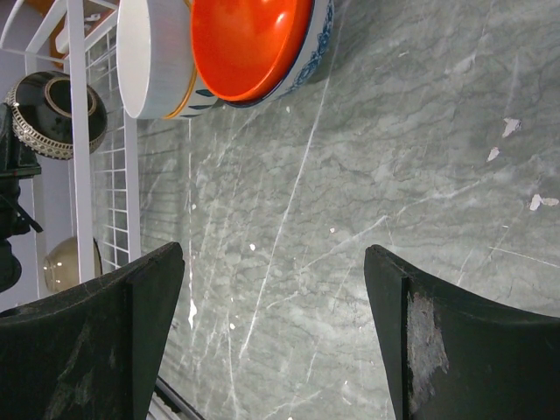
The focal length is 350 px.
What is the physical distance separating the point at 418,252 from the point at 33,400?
20.0 centimetres

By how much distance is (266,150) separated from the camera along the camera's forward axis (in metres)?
0.31

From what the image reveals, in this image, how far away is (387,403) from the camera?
235 millimetres

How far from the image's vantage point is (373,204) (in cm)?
23.6

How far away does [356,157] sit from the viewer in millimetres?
244

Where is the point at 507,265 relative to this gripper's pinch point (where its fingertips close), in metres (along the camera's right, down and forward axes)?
(0.120, 0.014, 0.031)

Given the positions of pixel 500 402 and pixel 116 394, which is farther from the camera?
pixel 116 394

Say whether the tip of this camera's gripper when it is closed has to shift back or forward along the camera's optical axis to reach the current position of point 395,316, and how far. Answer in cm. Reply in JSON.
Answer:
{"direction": "back", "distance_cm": 4.1}

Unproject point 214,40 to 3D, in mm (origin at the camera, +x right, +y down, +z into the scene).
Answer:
(-55, -127, 261)

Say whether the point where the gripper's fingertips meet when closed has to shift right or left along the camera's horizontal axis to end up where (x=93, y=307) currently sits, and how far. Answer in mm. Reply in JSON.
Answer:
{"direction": "left", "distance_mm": 40}

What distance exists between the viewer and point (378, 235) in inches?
9.23

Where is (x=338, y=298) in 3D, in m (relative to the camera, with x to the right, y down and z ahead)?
(0.039, 0.069, 0.261)

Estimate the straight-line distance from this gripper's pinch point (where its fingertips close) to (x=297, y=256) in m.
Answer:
0.14

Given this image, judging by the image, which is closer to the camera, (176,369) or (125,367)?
(125,367)

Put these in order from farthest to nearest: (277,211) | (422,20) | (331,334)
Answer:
(277,211), (331,334), (422,20)

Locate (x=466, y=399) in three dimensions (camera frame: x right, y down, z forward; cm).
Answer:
(3.8, 4.1, 7.2)

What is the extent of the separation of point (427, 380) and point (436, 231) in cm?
13.5

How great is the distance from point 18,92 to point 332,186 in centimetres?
42.2

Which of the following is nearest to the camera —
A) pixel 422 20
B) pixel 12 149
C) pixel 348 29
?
pixel 422 20

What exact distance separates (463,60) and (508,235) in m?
0.10

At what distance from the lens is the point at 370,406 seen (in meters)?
0.24

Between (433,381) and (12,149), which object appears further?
(12,149)

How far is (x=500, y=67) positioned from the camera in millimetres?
179

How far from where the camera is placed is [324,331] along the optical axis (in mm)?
272

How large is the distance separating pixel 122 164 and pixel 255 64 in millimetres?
381

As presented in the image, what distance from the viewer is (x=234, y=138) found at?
34.3 cm

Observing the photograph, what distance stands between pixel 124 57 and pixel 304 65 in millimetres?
219
